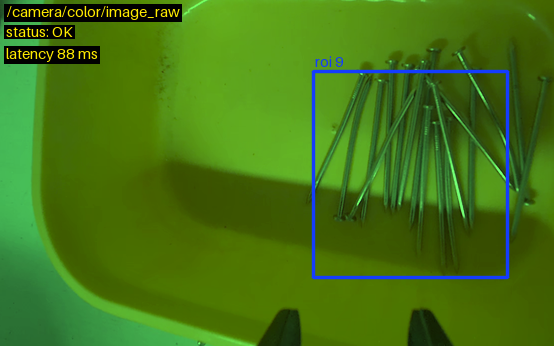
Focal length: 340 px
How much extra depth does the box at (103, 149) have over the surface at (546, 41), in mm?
67 mm
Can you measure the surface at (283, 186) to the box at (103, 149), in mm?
93 mm
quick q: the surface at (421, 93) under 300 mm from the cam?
yes
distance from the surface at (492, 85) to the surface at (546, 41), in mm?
30 mm
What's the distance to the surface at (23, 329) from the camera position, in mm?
298 mm
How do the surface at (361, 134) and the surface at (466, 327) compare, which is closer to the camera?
the surface at (466, 327)
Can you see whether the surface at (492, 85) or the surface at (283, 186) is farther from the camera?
the surface at (283, 186)
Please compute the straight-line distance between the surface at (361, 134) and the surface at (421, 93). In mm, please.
38 mm
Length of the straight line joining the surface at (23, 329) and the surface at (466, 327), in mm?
302 mm
